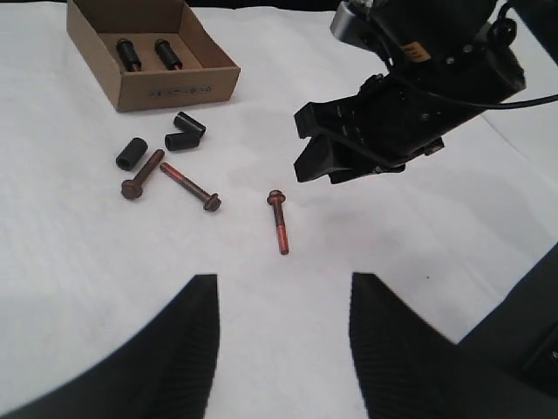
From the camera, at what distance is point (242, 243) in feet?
1.414

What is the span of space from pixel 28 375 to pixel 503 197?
656mm

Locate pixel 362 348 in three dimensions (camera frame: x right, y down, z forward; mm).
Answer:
(20, 38, 105)

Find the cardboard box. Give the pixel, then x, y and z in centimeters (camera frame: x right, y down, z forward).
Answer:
(180, 85), at (-11.0, -11.6, 47.8)

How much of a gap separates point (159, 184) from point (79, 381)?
0.371 m

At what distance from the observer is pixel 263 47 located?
688 mm

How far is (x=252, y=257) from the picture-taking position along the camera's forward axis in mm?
426

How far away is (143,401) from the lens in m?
0.062

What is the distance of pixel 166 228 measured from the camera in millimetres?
402

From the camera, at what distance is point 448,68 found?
271mm

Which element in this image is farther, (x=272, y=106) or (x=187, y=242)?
(x=272, y=106)

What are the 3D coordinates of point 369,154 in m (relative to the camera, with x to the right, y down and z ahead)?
(0.068, -0.028, 0.328)

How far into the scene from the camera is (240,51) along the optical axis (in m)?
0.654

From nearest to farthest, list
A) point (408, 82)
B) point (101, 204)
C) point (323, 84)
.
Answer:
1. point (408, 82)
2. point (101, 204)
3. point (323, 84)

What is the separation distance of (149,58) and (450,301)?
452 millimetres

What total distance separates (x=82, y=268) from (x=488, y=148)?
2.282 ft

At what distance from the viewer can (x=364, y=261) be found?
1.573 feet

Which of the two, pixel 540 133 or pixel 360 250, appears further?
pixel 540 133
